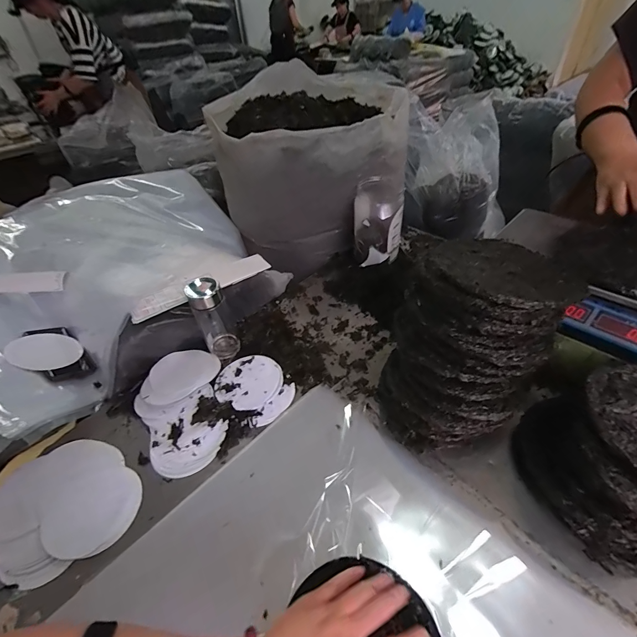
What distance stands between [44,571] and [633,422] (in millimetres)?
807

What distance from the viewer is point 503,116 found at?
1.848 meters

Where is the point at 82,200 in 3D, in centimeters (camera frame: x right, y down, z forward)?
(-80.2, -40.0, 114.1)

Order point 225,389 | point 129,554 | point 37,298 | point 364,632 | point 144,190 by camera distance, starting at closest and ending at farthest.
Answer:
1. point 364,632
2. point 129,554
3. point 225,389
4. point 37,298
5. point 144,190

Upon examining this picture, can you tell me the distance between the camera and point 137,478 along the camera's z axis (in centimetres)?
54.6

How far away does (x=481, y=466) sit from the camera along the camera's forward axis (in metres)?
0.535

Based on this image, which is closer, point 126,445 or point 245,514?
point 245,514

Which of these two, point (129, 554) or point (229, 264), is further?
point (229, 264)

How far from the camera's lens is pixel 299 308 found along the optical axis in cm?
84.1

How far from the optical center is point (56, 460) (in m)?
0.578

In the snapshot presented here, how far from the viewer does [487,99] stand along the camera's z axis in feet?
5.074

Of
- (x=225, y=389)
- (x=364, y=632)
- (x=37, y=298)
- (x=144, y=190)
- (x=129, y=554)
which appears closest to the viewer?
(x=364, y=632)

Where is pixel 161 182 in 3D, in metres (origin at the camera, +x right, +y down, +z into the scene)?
(-0.583, -0.504, 1.247)

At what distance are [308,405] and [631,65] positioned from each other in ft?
2.973

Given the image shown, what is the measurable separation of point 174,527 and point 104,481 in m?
0.158

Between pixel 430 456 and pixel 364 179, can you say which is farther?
pixel 364 179

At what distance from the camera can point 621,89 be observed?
2.237 feet

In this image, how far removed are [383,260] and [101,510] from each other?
30.53 inches

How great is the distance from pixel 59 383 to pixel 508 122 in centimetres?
227.1

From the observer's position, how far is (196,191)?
3.890 feet

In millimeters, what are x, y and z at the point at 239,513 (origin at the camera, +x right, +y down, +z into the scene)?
(-116, 286, 494)

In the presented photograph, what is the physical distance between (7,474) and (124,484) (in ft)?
0.681

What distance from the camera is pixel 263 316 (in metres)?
0.823
